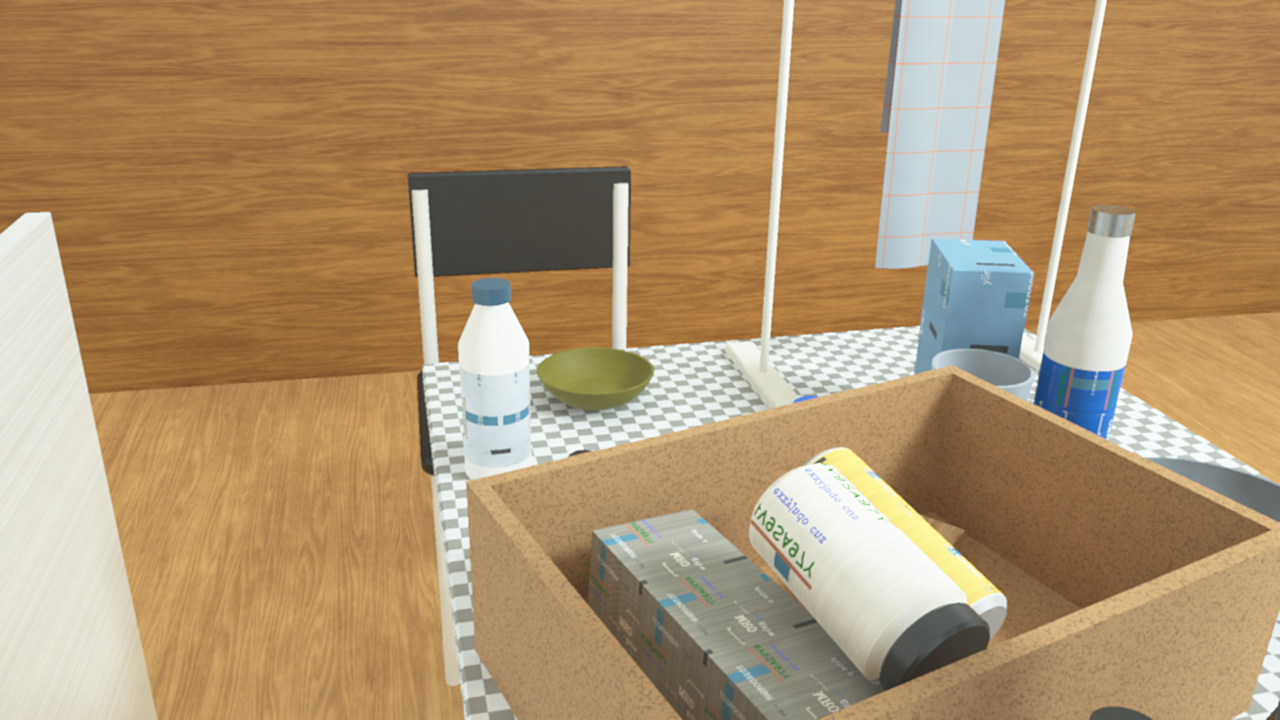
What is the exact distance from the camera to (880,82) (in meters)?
3.132

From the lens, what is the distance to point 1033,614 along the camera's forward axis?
2.213 ft

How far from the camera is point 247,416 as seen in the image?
2.859 m

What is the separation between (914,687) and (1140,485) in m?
0.275

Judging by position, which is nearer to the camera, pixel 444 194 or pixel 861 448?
pixel 861 448

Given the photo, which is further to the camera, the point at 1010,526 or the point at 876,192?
the point at 876,192

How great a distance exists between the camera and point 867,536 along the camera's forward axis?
1.617 ft

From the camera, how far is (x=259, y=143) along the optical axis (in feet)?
9.238

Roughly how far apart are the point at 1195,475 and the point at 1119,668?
0.329 m

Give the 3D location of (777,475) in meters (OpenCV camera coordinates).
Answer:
(0.094, 0.079, 0.697)

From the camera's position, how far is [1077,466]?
0.663m

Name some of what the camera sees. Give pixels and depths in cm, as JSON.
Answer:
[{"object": "jar", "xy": [863, 578], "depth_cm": 47.8}, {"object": "bottle", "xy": [494, 384], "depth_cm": 79.2}]

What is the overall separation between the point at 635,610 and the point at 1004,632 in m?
0.254

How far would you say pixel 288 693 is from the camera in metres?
1.833

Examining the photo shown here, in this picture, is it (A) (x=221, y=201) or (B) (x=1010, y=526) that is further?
(A) (x=221, y=201)

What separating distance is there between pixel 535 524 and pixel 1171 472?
382mm

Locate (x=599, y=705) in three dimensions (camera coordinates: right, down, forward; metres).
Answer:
(-0.018, 0.157, 0.464)

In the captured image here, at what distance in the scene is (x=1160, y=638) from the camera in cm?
51.3
